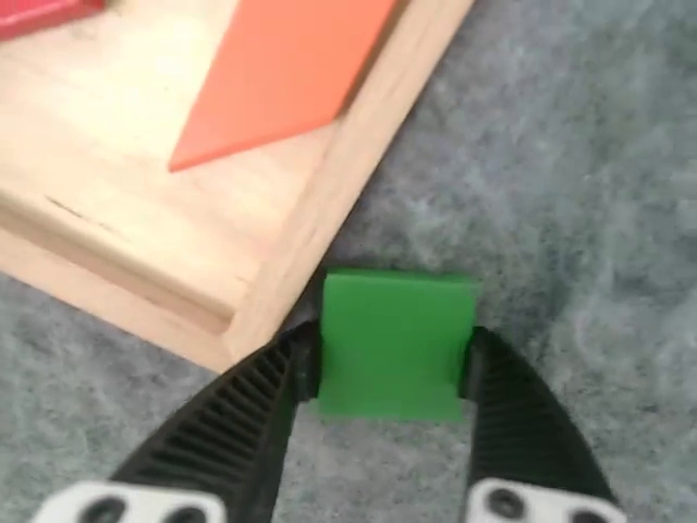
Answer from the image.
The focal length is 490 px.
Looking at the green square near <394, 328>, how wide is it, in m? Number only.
0.035
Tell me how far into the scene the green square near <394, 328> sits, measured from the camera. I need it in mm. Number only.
117
